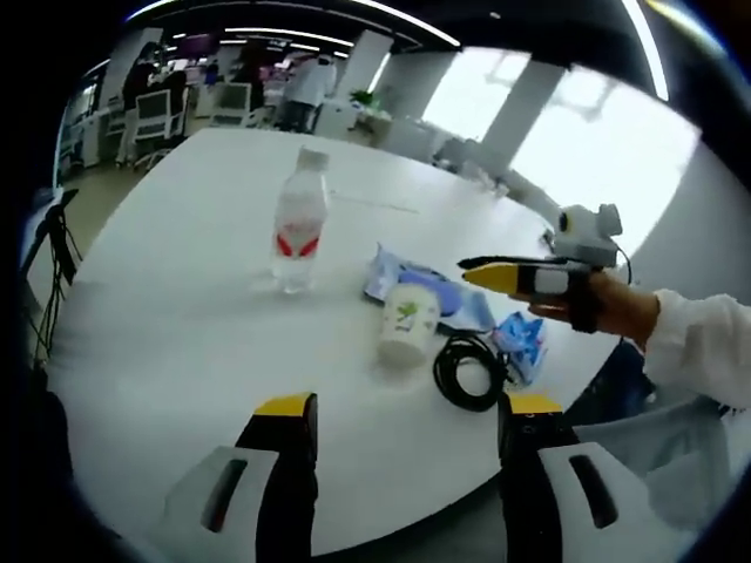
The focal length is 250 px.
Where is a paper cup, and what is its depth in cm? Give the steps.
Pixel: (406, 325)
Edges: (381, 322), (436, 329)
Span in the image = √((436 - 381)² + (329 - 322)²) = 55 px
Real span ≈ 6.1 cm
Distance from the camera = focal length × real span / span in the image = 250 × 6.1 / 55 = 27.7 cm
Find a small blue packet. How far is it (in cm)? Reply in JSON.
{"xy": [523, 340], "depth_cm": 39.4}
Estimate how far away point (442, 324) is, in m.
0.364
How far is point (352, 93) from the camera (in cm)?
260.6
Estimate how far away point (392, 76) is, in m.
4.068
